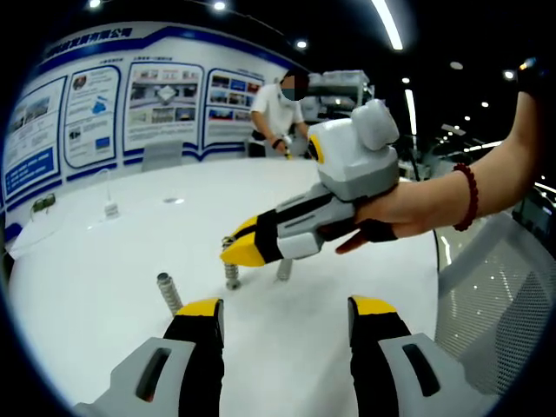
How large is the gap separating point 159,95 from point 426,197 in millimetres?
2334

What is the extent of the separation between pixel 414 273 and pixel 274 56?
340.3cm

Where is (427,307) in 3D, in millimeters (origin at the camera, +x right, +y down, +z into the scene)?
(196, 127, 166)

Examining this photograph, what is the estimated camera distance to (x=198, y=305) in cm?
8.7

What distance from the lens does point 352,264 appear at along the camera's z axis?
26.0cm

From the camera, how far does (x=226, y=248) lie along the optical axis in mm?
179

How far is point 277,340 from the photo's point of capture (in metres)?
0.14

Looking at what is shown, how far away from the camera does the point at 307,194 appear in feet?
0.65

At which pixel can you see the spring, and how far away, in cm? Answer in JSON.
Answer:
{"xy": [168, 291], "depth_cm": 12.8}

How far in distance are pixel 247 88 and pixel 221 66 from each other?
53.7cm

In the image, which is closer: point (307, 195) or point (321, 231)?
point (321, 231)

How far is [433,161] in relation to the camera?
368.2 centimetres

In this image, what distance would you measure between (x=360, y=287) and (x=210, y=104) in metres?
2.48

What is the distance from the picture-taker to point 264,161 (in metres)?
1.24

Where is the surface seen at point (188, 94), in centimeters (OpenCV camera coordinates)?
(-112.0, -140.9, 164.0)

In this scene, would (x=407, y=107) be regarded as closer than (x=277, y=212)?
No

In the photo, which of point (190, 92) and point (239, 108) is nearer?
point (190, 92)

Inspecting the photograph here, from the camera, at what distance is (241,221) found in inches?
14.36
